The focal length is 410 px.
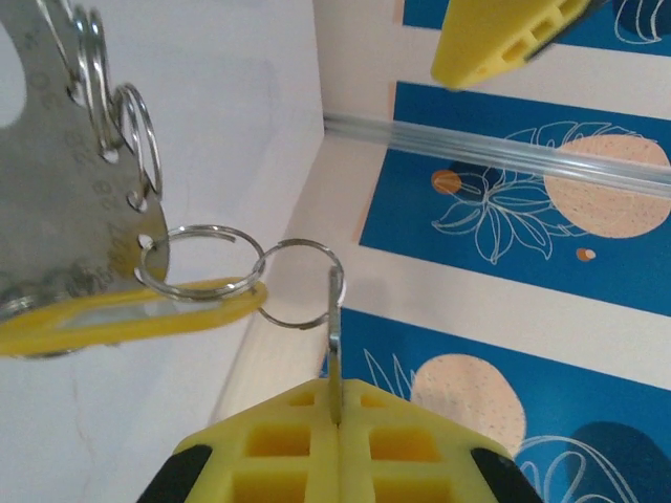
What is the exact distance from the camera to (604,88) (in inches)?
26.08

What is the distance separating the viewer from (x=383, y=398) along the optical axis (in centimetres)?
8.0

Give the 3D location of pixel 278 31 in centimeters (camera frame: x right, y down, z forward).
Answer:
(-7.0, -27.8, 51.8)

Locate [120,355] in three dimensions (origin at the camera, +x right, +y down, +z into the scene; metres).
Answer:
(-0.185, 0.090, 0.354)

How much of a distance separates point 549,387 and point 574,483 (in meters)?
0.128

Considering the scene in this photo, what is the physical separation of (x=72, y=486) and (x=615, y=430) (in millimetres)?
672

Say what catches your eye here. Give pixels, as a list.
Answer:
- keyring (197,228)
- thin flat metal key (336,315)
- flat metal plate (64,198)
- small wire ring (299,243)

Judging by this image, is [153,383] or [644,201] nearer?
[153,383]

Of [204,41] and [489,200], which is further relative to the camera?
[489,200]

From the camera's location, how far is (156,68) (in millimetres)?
318

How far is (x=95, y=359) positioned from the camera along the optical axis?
0.326m

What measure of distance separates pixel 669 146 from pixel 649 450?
50.8cm

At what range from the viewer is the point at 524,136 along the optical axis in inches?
30.91

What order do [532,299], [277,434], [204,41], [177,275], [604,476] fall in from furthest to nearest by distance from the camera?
[532,299], [604,476], [177,275], [204,41], [277,434]

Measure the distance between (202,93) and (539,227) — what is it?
2.082ft

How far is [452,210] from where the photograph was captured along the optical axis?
78.7 centimetres

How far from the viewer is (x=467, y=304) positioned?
0.693m

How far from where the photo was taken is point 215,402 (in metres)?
0.592
